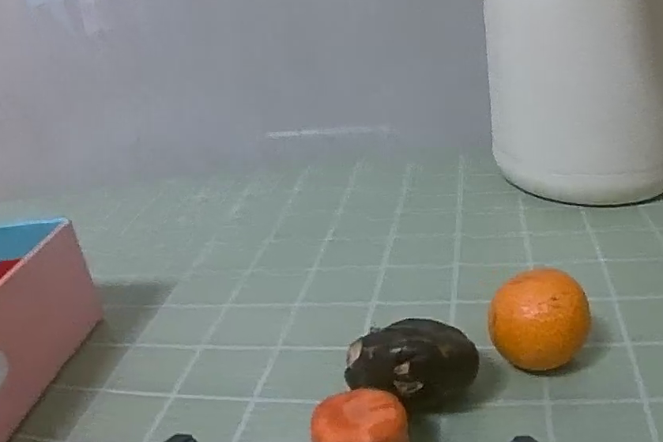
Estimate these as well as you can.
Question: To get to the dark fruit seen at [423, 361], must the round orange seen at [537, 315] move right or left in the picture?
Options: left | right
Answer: left

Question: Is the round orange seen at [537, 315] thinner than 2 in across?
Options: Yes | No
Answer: Yes

